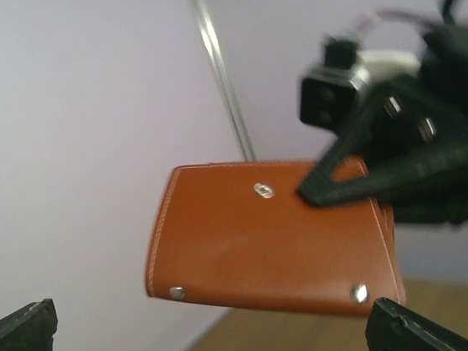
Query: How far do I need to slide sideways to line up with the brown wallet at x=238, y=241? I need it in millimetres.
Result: right: 14 millimetres
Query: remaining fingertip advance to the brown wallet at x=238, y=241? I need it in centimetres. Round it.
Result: approx. 6 centimetres
